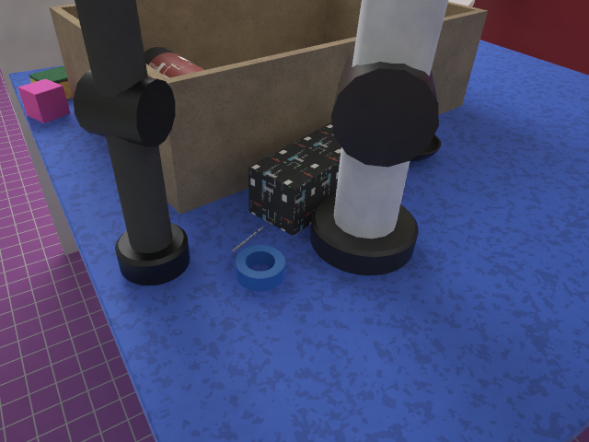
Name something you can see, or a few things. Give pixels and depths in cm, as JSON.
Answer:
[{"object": "block", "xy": [44, 100], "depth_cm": 76.5}]

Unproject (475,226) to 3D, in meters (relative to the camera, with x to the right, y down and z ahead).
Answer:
(0.228, 0.006, 0.596)

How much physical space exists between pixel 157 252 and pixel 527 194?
0.51 m

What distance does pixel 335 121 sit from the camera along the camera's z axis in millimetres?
419

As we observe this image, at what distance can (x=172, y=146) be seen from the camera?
21.00 inches

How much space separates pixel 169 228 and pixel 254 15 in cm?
64.3

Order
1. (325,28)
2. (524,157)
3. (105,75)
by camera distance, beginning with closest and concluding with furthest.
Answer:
(105,75) → (524,157) → (325,28)

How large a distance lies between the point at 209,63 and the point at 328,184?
0.51m

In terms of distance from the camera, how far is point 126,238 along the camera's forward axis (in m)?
0.49

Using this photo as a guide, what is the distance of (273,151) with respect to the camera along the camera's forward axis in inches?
25.24

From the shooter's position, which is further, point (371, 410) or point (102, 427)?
point (102, 427)

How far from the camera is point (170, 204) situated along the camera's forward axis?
606 millimetres

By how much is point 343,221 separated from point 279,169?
103 mm

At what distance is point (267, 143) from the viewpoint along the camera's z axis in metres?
0.63

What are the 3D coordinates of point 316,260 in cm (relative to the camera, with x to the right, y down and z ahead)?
(2.4, 4.5, 53.2)

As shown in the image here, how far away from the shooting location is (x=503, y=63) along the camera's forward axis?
111.4cm

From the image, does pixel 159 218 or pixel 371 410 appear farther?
pixel 159 218

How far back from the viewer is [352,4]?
1.00 m
